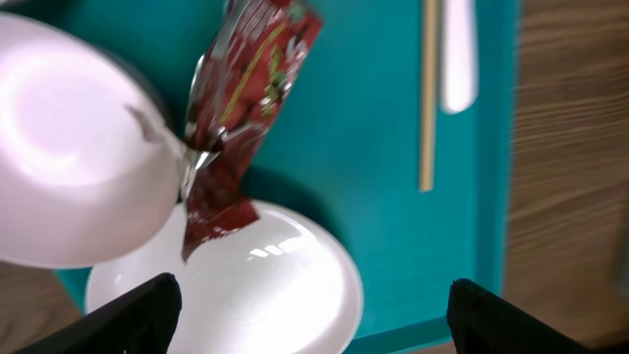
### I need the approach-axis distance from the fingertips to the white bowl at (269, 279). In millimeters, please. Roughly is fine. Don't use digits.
One hundred ten millimetres.

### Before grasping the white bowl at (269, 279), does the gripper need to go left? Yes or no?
Yes.

